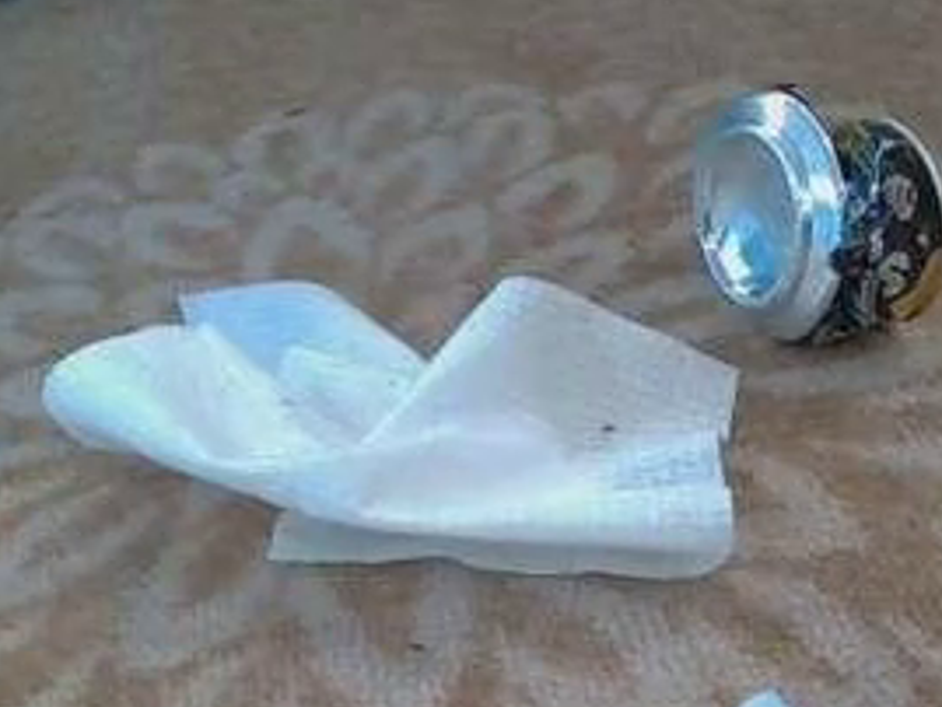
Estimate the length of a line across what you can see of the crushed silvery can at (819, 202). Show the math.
Actual size ~ 5.9 cm
Endpoints: (819, 110), (819, 341)
Size in pixels = 341 - 110 = 231 px
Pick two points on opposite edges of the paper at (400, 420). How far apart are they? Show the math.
Actual size ~ 17.1 cm
Endpoints: (46, 409), (725, 431)
Size in pixels = sqrt((725 - 46)**2 + (431 - 409)**2) = 679 px
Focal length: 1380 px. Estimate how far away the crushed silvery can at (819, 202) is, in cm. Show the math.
Depth = focal length * actual size / size in pixels = 1380 * 5.9 / 231 = 35.2 cm
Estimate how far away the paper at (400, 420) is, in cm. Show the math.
Depth = focal length * actual size / size in pixels = 1380 * 17.1 / 679 = 34.8 cm
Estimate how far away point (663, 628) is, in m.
0.302
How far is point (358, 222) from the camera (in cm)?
47.7
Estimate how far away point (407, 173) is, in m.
0.502
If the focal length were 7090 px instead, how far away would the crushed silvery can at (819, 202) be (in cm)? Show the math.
Depth = focal length * actual size / size in pixels = 7090 * 5.9 / 231 = 181.1 cm
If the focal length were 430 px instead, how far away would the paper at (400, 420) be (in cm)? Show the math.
Depth = focal length * actual size / size in pixels = 430 * 17.1 / 679 = 10.8 cm
